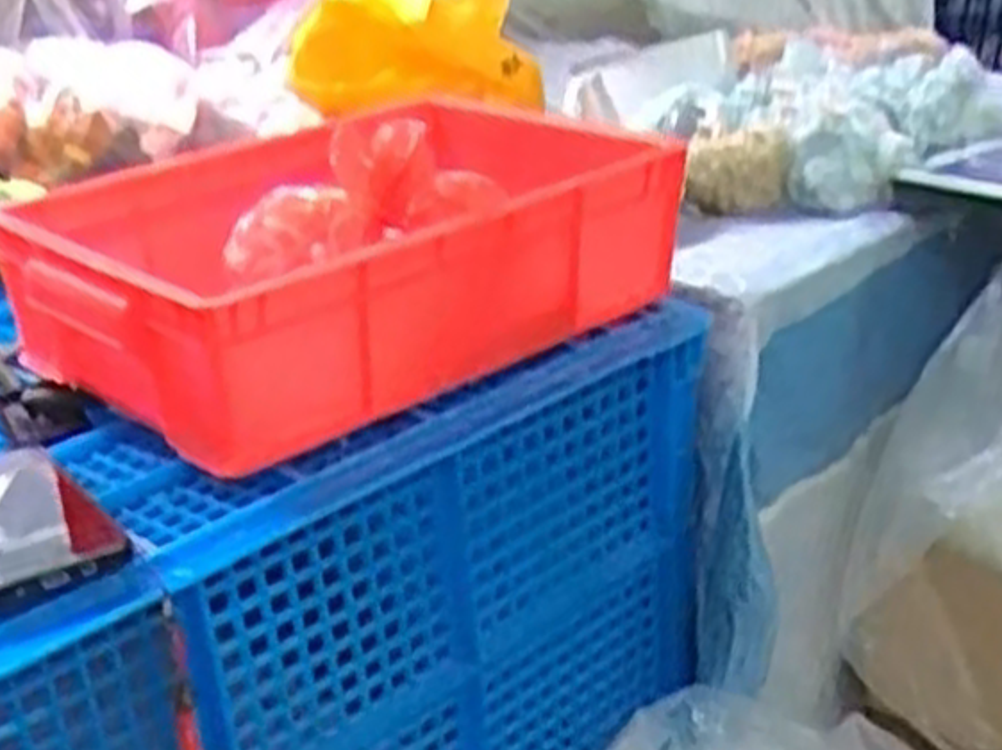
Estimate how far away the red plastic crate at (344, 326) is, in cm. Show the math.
Opposite edges: (21, 356), (684, 186)
True size ≈ 41.3 cm
Size in pixels = √((684 - 21)² + (356 - 186)²) = 684 px
Focal length ≈ 1350 px
Depth = focal length × true size / size in pixels = 1350 × 41.3 / 684 = 81.5 cm
